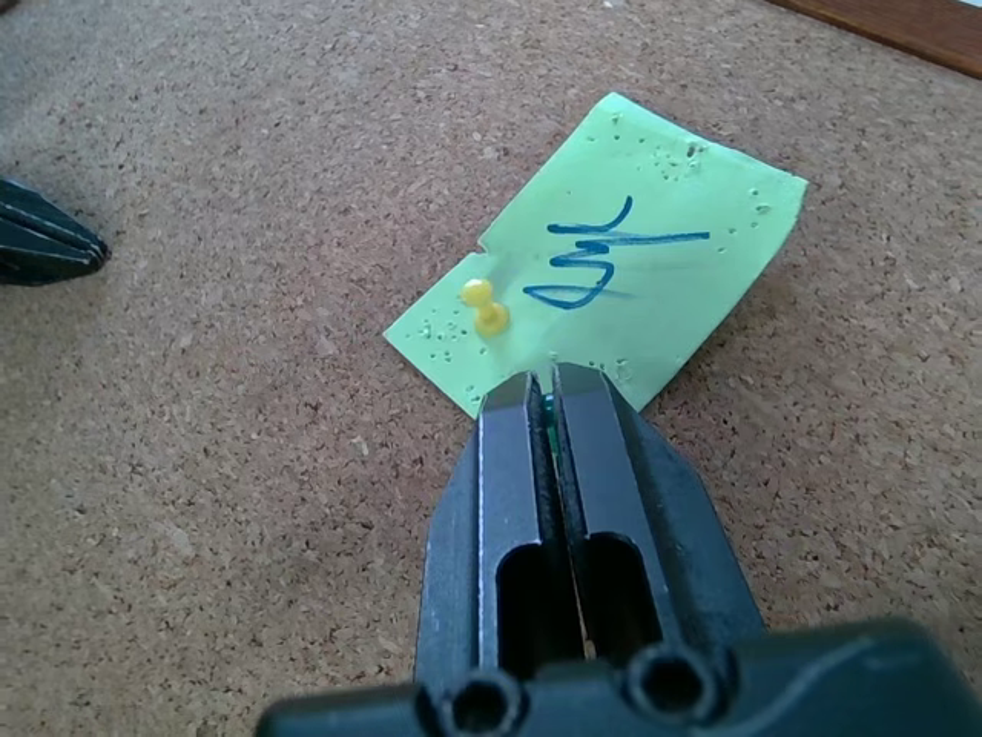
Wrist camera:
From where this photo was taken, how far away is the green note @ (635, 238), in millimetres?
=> 129 millimetres
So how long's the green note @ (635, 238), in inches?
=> 3.1 inches
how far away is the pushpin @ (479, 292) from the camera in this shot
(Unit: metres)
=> 0.123 metres
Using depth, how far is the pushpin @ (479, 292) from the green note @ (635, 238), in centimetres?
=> 3.6 centimetres
